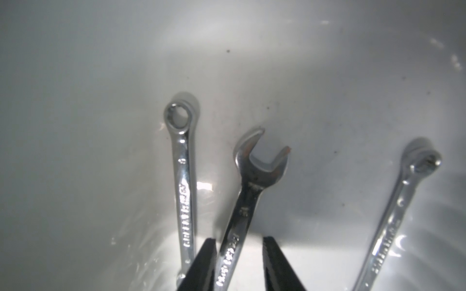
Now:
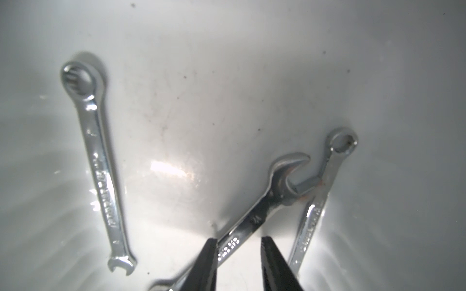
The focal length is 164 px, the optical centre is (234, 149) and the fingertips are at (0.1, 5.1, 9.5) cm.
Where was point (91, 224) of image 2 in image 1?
[168, 243]
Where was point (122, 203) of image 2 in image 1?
[196, 223]
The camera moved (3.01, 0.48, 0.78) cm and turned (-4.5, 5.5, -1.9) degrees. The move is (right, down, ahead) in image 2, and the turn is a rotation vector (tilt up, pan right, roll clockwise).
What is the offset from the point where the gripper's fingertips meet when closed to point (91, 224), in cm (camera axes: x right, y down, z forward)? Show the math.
Match in image 1: (168, 243)
Lens distortion: small
With the camera's turn undone = (168, 243) rotated by (4.5, -5.5, 1.9) degrees = (149, 228)
Parallax in x = 149 − 91 = 58 px
Pixels from centre = 149 − 234 = -85 px
Depth = (focal length × move right − pixels from centre × move ahead) / parallax = (164 × 3.01 − (-85) × 0.78) / 58 = (493.64 − (-66.3)) / 58 = 559.94 / 58 = 9.7 cm
Right of the camera ≈ -8.5 cm
Down from the camera ≈ 4.1 cm
From the fingertips = (right, down, depth) − fingertips = (-8.5, 4.1, 9.7) − (0.1, 5.1, 9.5) = (-8.6, -1.0, 0.2) cm
Between the fingers? no
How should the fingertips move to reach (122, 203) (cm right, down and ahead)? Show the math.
Match in image 1: (196, 223)
Lens distortion: small
With the camera's turn undone = (196, 223) rotated by (4.5, -5.5, 1.9) degrees = (178, 208)
Parallax in x = 178 − 122 = 56 px
Pixels from centre = 178 − 234 = -56 px
Depth = (focal length × move right − pixels from centre × move ahead) / parallax = (164 × 3.01 − (-56) × 0.78) / 56 = (493.64 − (-43.68)) / 56 = 537.32 / 56 = 9.6 cm
Right of the camera ≈ -6.6 cm
Down from the camera ≈ 2.9 cm
From the fingertips = (right, down, depth) − fingertips = (-6.6, 2.9, 9.6) − (0.1, 5.1, 9.5) = (-6.7, -2.2, 0.1) cm
Between the fingers? no
